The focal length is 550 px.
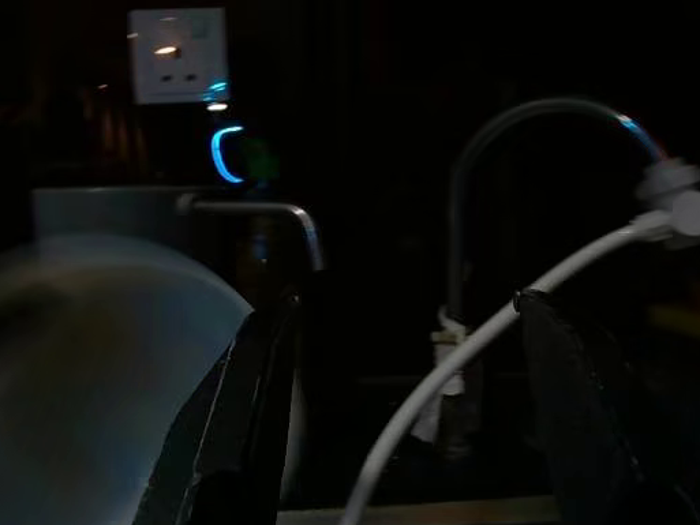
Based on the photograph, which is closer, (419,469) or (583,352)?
(583,352)

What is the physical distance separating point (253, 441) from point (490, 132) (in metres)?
0.398

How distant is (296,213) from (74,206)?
0.146 m

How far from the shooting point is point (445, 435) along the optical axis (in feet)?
1.549

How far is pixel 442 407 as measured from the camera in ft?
1.490

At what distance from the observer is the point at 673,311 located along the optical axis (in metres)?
0.485

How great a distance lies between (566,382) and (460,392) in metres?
0.363

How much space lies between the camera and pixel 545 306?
94 millimetres

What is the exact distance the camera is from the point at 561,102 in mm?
396

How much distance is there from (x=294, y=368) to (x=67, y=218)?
0.306 metres

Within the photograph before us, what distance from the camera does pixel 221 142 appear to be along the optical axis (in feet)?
1.622

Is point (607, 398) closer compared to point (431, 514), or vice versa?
point (607, 398)

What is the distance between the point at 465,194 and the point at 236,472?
408 mm

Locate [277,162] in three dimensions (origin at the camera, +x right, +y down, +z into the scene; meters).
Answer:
(-0.059, -0.083, 0.450)

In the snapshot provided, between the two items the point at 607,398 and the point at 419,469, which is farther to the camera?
the point at 419,469

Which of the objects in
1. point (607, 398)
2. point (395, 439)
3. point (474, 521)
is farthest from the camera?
point (474, 521)

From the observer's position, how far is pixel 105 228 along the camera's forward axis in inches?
13.52

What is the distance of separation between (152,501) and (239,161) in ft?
1.413

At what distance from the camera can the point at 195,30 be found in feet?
1.570

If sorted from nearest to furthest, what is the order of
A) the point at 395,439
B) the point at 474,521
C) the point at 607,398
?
the point at 607,398 < the point at 395,439 < the point at 474,521

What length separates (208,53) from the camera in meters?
0.482

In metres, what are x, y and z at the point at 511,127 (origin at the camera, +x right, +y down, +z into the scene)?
(0.127, -0.107, 0.421)

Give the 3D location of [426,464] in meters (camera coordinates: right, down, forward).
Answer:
(0.065, 0.169, 0.471)
